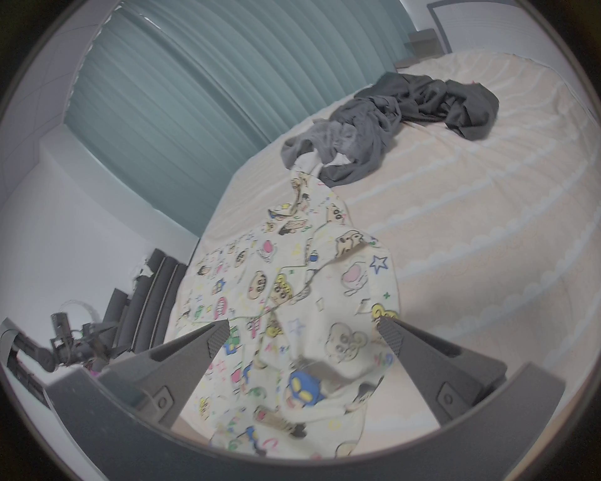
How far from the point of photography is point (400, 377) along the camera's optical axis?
0.355ft

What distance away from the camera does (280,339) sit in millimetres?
200

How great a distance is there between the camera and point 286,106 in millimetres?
1079

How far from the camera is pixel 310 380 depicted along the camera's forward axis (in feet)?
0.403

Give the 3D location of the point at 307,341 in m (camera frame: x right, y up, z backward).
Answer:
(0.009, -0.123, -0.180)

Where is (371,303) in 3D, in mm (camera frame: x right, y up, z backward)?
(79, -70, -164)

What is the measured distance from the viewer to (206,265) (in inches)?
19.84

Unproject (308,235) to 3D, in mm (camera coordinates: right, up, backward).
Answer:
(14, 9, -282)

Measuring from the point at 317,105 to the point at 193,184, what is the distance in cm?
149.3

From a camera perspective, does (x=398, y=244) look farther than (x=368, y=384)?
Yes

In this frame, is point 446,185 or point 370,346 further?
point 446,185

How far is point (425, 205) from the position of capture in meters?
0.189

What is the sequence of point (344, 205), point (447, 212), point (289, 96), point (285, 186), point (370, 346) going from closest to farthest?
1. point (370, 346)
2. point (447, 212)
3. point (344, 205)
4. point (285, 186)
5. point (289, 96)

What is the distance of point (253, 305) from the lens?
0.870 ft

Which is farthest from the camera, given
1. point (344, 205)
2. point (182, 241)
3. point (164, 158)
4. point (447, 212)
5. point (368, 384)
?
point (182, 241)

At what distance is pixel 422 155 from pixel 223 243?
0.587m

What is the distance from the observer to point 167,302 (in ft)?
4.760

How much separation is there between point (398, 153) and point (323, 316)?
0.335 m

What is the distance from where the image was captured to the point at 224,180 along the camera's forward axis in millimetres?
1573

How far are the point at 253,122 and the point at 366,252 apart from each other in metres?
1.468

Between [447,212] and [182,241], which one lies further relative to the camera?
[182,241]

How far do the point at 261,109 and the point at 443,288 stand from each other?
1539 millimetres

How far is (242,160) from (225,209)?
907 mm
